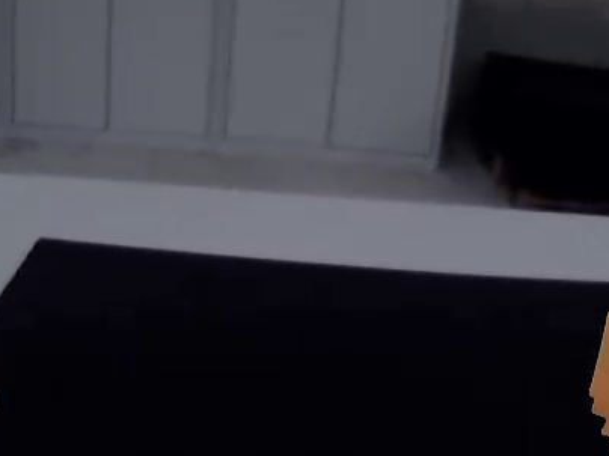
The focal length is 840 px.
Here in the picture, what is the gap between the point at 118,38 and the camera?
3.411 metres

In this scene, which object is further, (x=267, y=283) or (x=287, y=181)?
(x=287, y=181)

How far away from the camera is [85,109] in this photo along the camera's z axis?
3.519 m

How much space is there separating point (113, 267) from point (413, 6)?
273.8cm

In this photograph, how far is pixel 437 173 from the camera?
3.596 metres

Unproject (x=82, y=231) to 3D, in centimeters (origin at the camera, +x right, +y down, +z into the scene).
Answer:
(-27.0, 0.5, 98.4)

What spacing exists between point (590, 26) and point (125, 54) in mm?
2209

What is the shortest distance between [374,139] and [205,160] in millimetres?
730

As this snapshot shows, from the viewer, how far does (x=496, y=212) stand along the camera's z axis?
3.838ft

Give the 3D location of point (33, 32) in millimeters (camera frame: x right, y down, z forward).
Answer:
(-1189, -853, 3399)

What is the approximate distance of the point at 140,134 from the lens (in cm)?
358.3

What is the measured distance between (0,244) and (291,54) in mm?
2636

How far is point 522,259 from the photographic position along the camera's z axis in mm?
1014

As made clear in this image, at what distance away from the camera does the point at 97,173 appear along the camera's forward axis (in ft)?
10.724

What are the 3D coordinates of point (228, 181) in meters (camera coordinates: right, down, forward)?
(-0.303, -0.185, 3.305)

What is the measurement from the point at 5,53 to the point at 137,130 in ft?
2.319

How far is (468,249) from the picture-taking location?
3.388 feet

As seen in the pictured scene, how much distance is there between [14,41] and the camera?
340.5 cm

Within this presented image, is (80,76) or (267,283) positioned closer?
(267,283)

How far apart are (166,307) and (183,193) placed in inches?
14.12

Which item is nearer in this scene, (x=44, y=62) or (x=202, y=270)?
(x=202, y=270)
